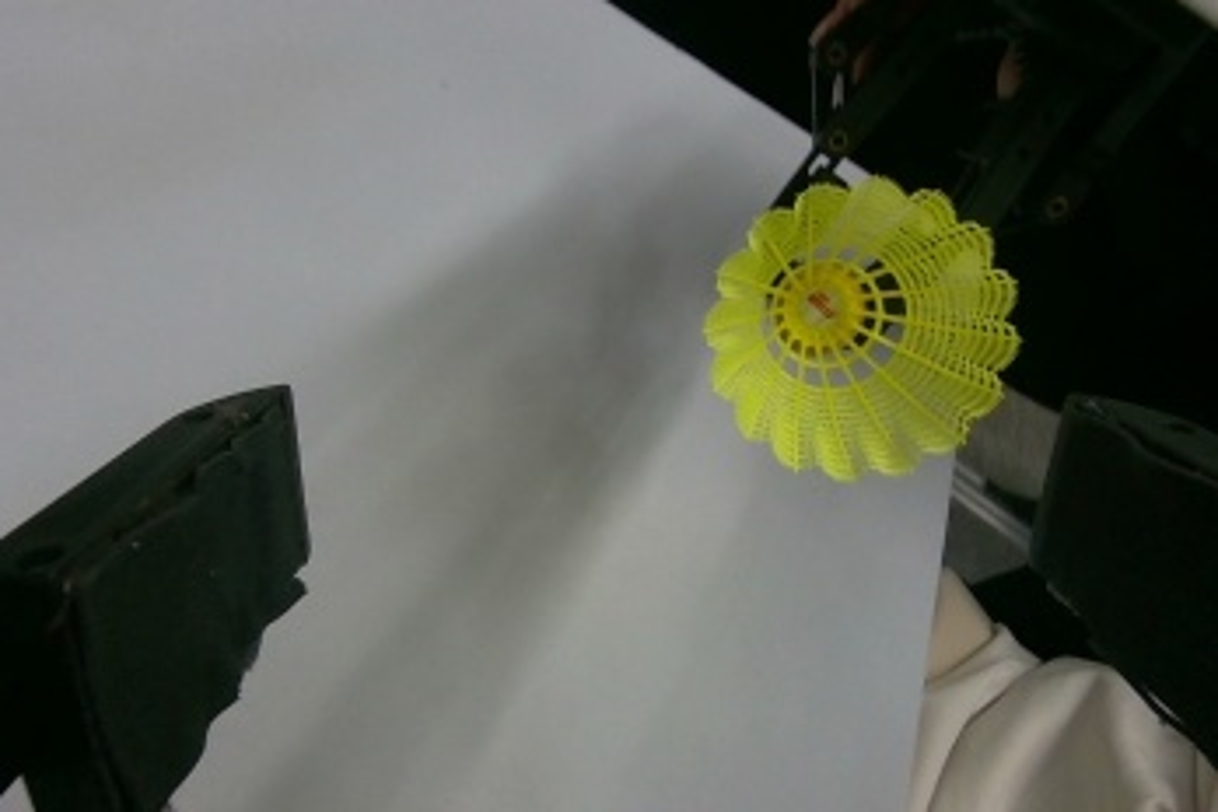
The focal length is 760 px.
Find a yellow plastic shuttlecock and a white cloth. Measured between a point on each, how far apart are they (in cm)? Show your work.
Yellow plastic shuttlecock: at (862, 341), depth ≈ 18.0 cm
White cloth: at (1044, 736), depth ≈ 31.3 cm
Gap across the image ≈ 19.8 cm
Depth gap = 31.3 - 18.0 = 13.3 cm
Distance = √(gap across the image² + depth gap²) = √(19.8² + 13.3²) = 23.9 cm
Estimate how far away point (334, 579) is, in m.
0.21
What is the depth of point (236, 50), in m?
0.33
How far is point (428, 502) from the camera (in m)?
0.24
